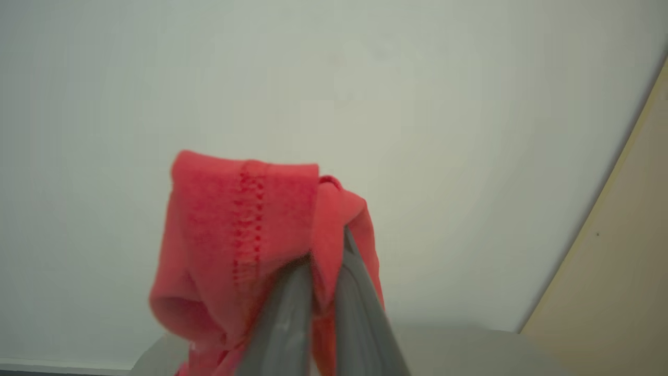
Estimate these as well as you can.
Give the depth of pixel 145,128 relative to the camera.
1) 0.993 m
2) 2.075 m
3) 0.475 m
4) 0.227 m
3

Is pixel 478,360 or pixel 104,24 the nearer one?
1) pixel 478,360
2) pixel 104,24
2

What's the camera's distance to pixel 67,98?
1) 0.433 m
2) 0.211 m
1

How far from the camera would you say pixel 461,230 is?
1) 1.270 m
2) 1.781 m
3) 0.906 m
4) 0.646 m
4

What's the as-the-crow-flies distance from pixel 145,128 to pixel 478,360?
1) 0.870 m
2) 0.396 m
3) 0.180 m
1

